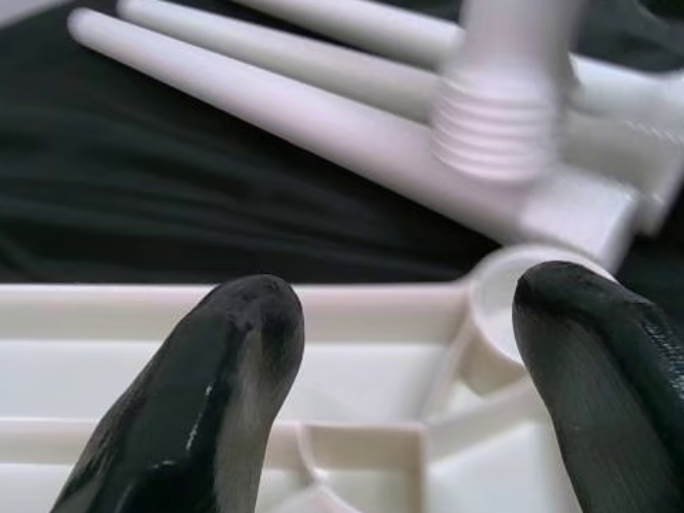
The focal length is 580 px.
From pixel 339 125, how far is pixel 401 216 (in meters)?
0.052

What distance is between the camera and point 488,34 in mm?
205

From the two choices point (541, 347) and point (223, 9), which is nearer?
point (541, 347)

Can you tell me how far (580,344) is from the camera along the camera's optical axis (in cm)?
7.5

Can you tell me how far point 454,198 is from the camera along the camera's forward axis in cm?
23.9

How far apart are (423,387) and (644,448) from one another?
11.7cm

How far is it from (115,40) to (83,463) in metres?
0.346

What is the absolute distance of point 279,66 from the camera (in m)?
0.313

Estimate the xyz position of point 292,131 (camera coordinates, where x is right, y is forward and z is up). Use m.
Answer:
(-0.024, 0.276, 0.060)

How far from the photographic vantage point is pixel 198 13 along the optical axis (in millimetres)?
358

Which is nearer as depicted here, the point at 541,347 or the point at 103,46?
the point at 541,347

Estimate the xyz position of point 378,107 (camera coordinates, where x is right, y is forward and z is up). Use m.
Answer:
(0.019, 0.282, 0.073)

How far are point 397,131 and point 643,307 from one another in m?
0.194

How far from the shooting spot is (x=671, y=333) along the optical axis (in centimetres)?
6.8

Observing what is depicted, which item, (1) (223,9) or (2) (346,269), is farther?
(1) (223,9)

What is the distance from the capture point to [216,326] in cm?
7.5

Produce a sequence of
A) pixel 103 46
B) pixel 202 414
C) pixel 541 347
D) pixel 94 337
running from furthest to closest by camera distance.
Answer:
pixel 103 46
pixel 94 337
pixel 541 347
pixel 202 414

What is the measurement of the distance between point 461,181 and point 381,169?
0.037 meters

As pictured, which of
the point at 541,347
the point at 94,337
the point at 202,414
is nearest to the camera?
the point at 202,414

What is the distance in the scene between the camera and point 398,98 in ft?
0.910

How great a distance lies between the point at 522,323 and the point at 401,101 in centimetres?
19.9

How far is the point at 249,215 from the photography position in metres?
0.256

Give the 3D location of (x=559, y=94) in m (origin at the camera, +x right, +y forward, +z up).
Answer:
(0.082, 0.214, 0.061)
